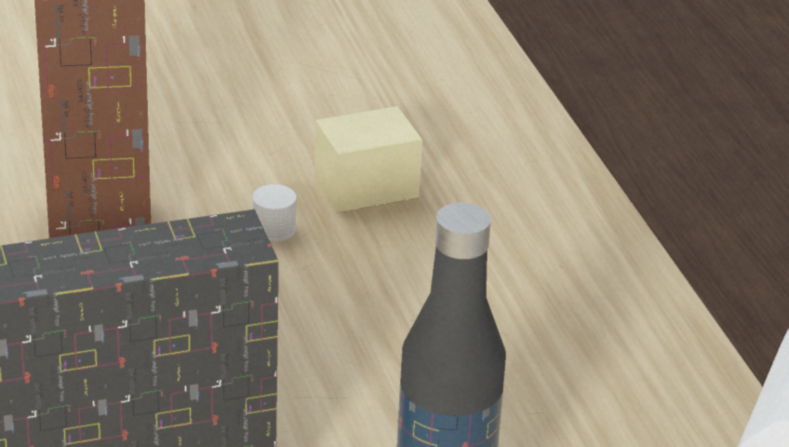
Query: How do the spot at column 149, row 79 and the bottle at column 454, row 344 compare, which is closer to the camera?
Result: The bottle at column 454, row 344
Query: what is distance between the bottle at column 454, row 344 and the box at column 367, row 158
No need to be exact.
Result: 0.4 metres
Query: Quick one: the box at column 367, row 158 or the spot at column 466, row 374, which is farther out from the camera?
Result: The box at column 367, row 158
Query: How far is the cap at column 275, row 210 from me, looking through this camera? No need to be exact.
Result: 1.5 metres
